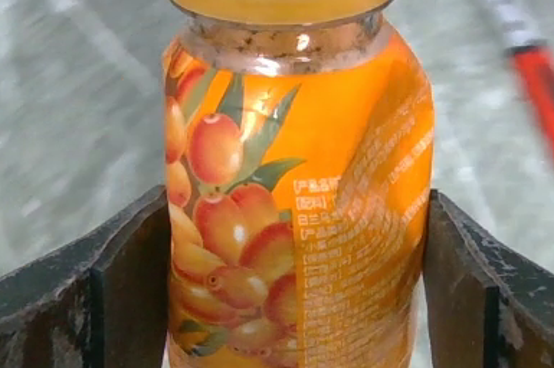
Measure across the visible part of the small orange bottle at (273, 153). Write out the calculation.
Real span ~ 5.1 cm
Opposite edges: (166, 155), (432, 151)
Apparent span = sqrt((432 - 166)**2 + (155 - 151)**2) = 266 px
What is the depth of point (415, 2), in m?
0.458
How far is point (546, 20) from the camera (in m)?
0.478
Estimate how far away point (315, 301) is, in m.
0.109
